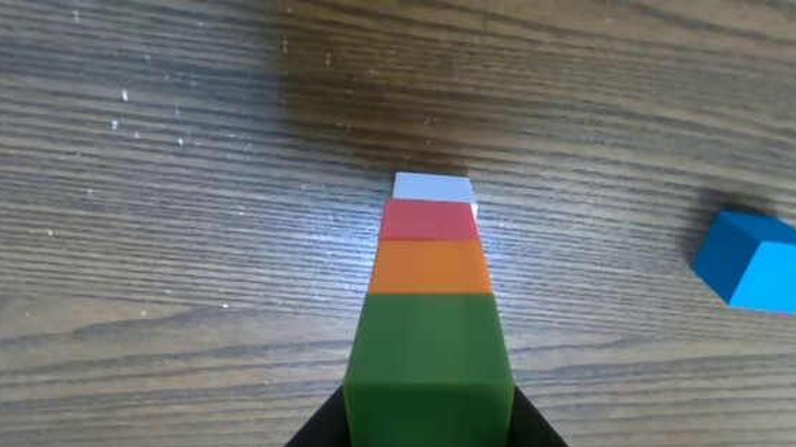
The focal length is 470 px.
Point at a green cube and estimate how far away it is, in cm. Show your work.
Location: (427, 382)
Endpoints: (345, 393), (513, 391)
Size in pixels = √((513 − 345)² + (393 − 391)²) = 168 px
Physical size ≈ 2.7 cm
Distance from the camera = focal length × physical size / size in pixels = 470 × 2.7 / 168 = 7.6 cm
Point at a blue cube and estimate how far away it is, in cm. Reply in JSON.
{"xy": [759, 261], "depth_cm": 15.3}
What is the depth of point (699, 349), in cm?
20.4
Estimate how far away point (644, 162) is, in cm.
16.3
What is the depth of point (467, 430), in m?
0.077
